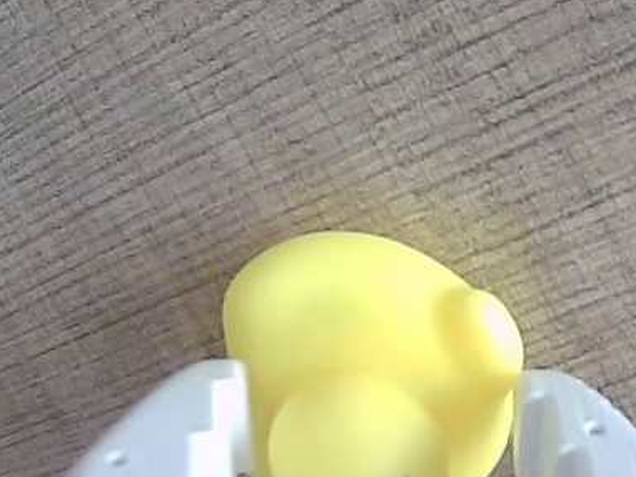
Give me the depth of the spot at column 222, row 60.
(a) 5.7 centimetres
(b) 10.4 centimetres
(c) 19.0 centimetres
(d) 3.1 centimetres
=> (b)
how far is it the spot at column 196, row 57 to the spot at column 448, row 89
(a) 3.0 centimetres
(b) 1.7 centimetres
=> (a)
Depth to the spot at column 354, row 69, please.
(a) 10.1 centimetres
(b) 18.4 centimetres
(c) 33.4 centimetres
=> (a)
